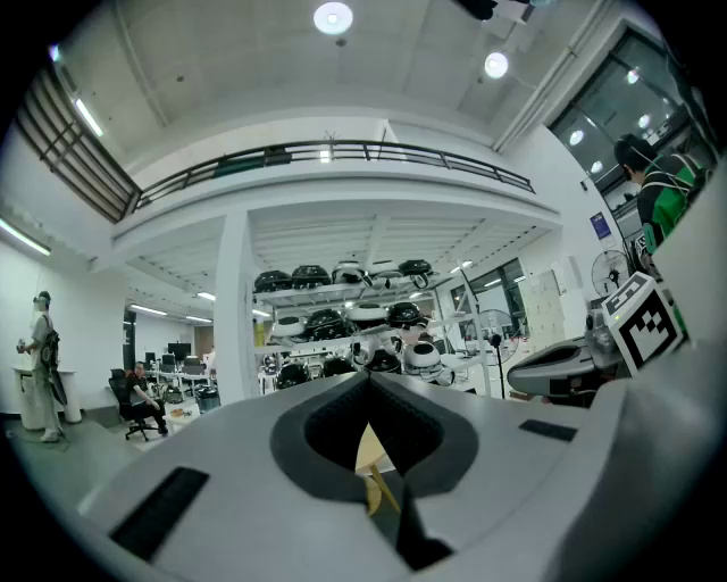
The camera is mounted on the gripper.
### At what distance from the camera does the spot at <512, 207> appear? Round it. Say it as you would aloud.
One hundred ninety-three centimetres.

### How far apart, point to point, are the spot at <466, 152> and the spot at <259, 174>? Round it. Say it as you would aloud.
Three hundred seventy-four centimetres.

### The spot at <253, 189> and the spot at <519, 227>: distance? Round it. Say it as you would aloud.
Four hundred sixty-one centimetres.

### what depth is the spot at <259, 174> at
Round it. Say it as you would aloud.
One hundred thirty-one centimetres.

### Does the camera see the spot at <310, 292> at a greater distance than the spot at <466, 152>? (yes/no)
No.

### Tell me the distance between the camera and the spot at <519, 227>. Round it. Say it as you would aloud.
Two hundred eighty-two centimetres.

